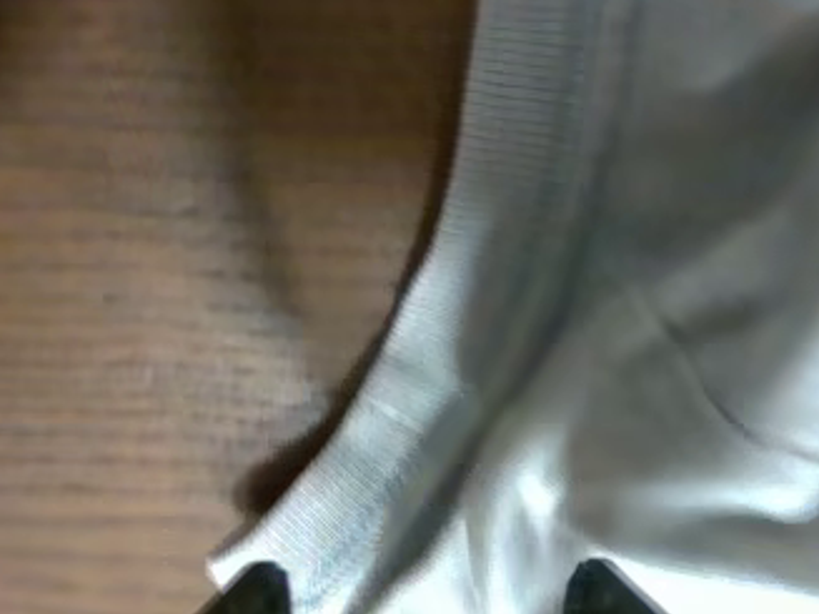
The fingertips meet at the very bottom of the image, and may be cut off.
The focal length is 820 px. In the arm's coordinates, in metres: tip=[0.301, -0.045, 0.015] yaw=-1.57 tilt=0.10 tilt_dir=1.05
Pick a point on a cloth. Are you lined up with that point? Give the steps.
Cloth: pixel (800, 364)
Going straight down, the gripper lands at: (437, 477)
Error right in the picture ≈ 0.047 m
Error up in the picture ≈ 0.023 m
Picture right, in the arm's axes = (cos(yaw), sin(yaw)) = (cos(-1.57), sin(-1.57)) = (0.001, -1.000)
Picture up, in the arm's axes = (-sin(yaw), cos(yaw)) = (1.000, 0.001)
Move = error right * picture right + error up * picture up = 0.047 * (0.001, -1.000) + 0.023 * (1.000, 0.001) = (0.023, -0.047) m
Target = tip + move = (0.301, -0.045) + (0.023, -0.047) = (0.324, -0.092) m
Length of the move = sqrt(0.023^2 + (-0.047)^2) = 0.052 m
Lined up (within 0.02 m)? 0.052 >= 0.02, so no
